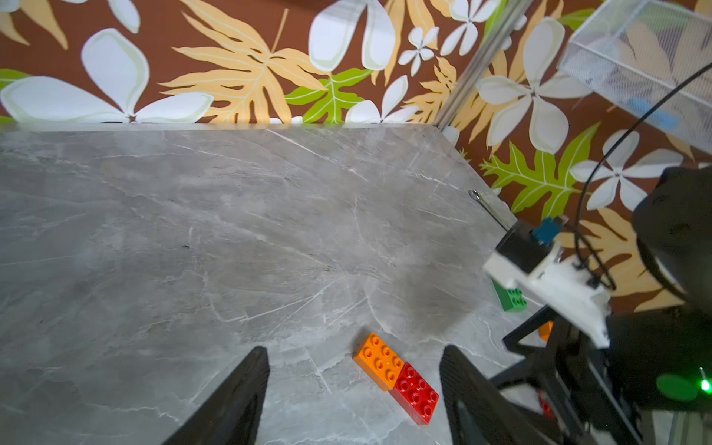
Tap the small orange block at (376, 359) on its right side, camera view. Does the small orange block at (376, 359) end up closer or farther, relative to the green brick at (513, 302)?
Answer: farther
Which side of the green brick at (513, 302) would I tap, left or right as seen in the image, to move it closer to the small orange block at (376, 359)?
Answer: right
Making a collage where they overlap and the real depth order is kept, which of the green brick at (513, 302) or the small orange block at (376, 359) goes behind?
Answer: the green brick
